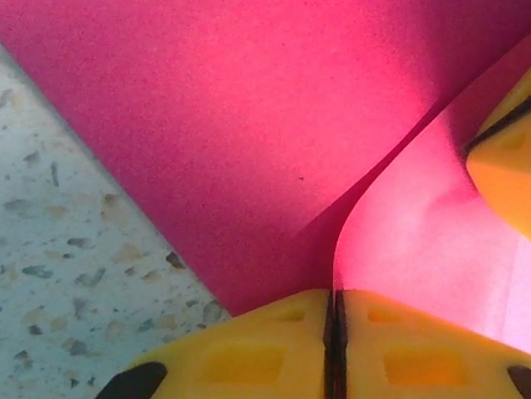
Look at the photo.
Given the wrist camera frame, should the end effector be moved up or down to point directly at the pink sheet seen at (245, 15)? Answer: up
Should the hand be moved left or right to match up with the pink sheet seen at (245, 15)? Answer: left
